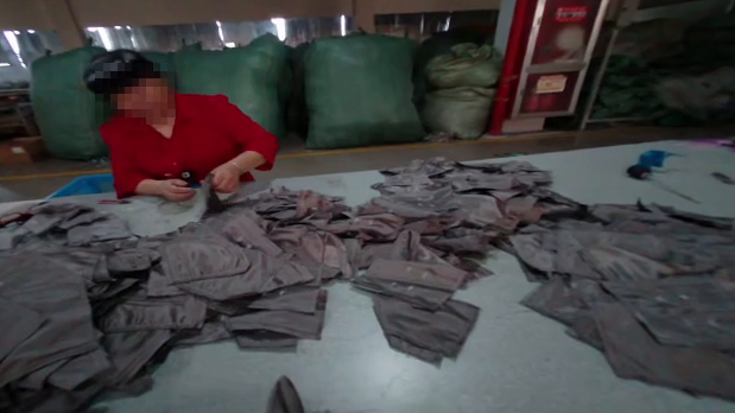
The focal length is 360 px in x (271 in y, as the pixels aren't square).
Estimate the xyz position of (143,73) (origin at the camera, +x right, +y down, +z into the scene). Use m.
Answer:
(-0.655, -0.517, 0.979)

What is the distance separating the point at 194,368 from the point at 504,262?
54.9cm

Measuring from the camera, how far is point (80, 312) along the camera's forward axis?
1.267 feet

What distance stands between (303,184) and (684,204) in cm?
96.0

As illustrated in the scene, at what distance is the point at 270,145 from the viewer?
1.171 meters

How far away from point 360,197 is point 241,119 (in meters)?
0.553

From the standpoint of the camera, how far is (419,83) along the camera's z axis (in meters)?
6.961

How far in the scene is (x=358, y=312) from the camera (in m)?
0.542

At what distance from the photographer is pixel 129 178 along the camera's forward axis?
1.015 m

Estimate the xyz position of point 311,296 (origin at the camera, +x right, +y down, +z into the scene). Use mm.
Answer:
(-90, 185, 562)

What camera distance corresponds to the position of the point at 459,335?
0.509m

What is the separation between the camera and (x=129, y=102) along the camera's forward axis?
3.183 feet

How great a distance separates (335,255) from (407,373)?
276 mm

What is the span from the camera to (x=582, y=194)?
38.97 inches

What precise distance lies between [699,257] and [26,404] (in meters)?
0.945

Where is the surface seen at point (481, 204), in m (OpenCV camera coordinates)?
(0.228, -0.007, 0.790)

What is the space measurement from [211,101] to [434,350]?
1.107 meters

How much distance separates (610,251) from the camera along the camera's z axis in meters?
0.690
